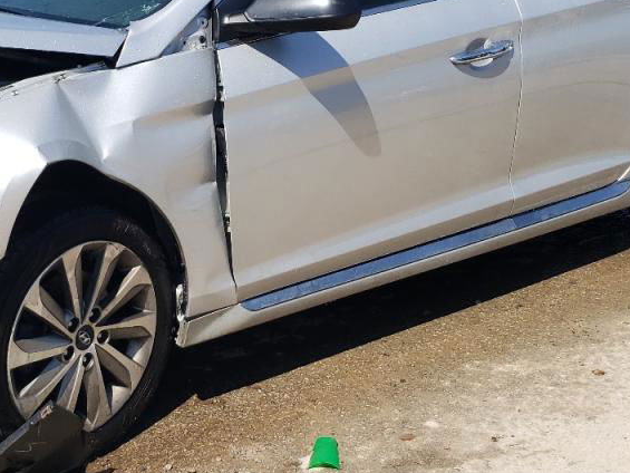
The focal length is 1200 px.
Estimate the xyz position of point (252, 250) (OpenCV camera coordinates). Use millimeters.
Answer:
(-202, 44, 3864)

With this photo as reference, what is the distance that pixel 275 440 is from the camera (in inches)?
155

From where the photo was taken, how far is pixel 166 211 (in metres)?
3.63

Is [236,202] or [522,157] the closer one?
[236,202]

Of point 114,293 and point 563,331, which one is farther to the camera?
point 563,331

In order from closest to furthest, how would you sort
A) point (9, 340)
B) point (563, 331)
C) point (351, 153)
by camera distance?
1. point (9, 340)
2. point (351, 153)
3. point (563, 331)

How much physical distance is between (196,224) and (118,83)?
1.68ft

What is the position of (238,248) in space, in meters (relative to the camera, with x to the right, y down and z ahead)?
(-0.25, 0.04, 3.82)

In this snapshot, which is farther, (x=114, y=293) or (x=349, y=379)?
(x=349, y=379)

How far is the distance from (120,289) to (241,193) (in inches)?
19.3

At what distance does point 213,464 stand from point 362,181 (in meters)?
1.07

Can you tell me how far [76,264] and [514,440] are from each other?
1510mm

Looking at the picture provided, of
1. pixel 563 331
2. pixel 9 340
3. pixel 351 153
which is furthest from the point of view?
pixel 563 331

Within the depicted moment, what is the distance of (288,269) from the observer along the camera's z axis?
3.99m

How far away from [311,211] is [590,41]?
1505mm

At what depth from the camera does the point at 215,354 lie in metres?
4.60

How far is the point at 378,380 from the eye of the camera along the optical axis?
435 cm

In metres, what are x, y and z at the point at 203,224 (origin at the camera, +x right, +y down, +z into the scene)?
(-0.35, -0.04, 3.73)

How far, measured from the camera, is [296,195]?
3.92 metres

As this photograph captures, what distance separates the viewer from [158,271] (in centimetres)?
369

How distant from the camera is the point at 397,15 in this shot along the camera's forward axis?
4.17 metres

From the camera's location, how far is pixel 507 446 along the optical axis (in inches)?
153

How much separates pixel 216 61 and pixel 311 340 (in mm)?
1416
